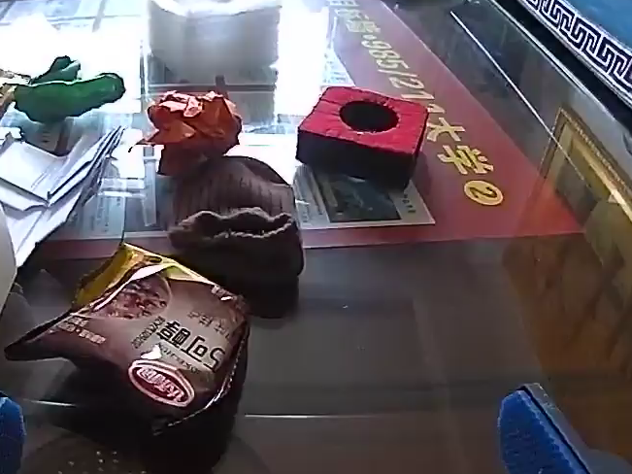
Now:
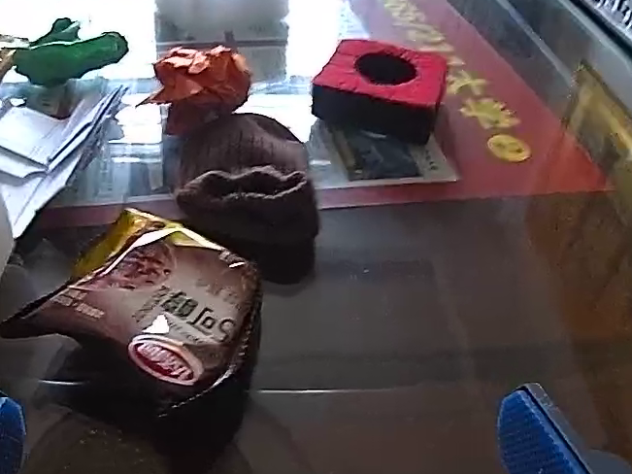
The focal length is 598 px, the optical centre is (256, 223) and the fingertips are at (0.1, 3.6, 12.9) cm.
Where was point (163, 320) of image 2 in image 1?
[158, 347]
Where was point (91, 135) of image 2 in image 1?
[91, 173]
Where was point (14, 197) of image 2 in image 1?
[16, 229]
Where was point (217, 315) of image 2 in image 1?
[209, 344]
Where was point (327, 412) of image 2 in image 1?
[310, 436]
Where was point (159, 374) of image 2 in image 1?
[156, 396]
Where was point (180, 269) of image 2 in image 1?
[174, 301]
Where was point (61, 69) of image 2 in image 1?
[61, 107]
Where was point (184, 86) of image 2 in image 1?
[179, 130]
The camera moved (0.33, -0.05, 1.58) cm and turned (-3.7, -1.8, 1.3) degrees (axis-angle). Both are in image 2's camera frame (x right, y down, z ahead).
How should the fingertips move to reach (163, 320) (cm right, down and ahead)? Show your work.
Match in image 1: (158, 347)
Lens distortion: too large to triangulate
Depth ≈ 18.3 cm
Right of the camera = (x − centre x) × depth ÷ focal length = (163 − 256) × 18.3 ÷ 598 = -2.8 cm
Down from the camera = (y − centre y) × depth ÷ focal length = (320 − 223) × 18.3 ÷ 598 = 3.0 cm
From the fingertips = (right, down, depth) − fingertips = (-2.8, 3.0, 18.3) − (0.1, 3.6, 12.9) = (-2.9, -0.6, 5.4) cm
Is that point where the fingertips would close? no
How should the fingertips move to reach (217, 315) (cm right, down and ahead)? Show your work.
Match in image 1: (209, 344)
Lens distortion: too large to triangulate
Depth ≈ 19.1 cm
Right of the camera = (x − centre x) × depth ÷ focal length = (217 − 256) × 19.1 ÷ 598 = -1.2 cm
Down from the camera = (y − centre y) × depth ÷ focal length = (315 − 223) × 19.1 ÷ 598 = 2.9 cm
From the fingertips = (right, down, depth) − fingertips = (-1.2, 2.9, 19.1) − (0.1, 3.6, 12.9) = (-1.3, -0.7, 6.2) cm
Is that point where the fingertips would close? no
